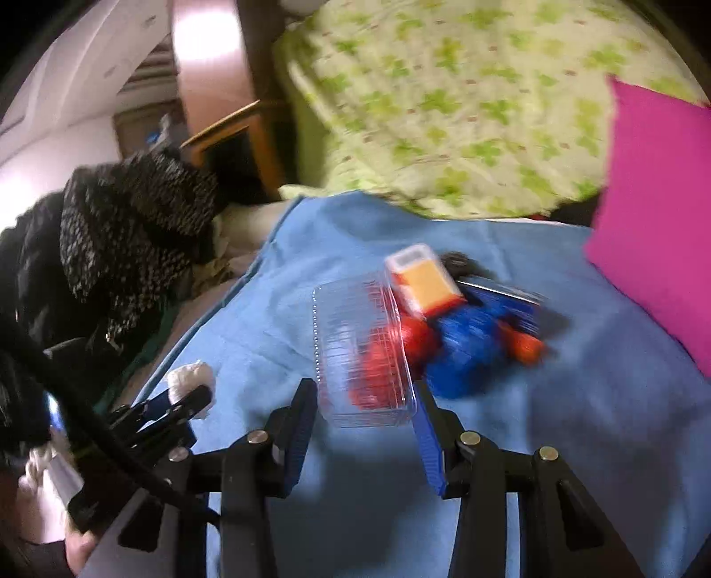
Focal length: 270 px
**Question:** From the camera, how far is the ball at (191, 378)? [mm] Return JSON.
**Answer:** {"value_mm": 205}

**Question:** How far away does the surface at (361, 90) sit from the point where this was shot? [mm] Return JSON.
**Answer:** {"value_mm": 689}

**Question:** need distance the ball at (191, 378) to the surface at (457, 357)
[mm] Return JSON.
**Answer:** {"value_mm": 237}

**Question:** Looking at this photo, what's the depth of the surface at (193, 218)? [mm] Return JSON.
**Answer:** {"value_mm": 623}

**Question:** how far behind the surface at (457, 357), depth-wise, is the surface at (239, 160)? [mm] Return JSON.
**Answer:** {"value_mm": 593}

**Question:** Checking: how far is the surface at (193, 218) from the surface at (239, 160)? [mm] Return JSON.
**Answer:** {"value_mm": 359}

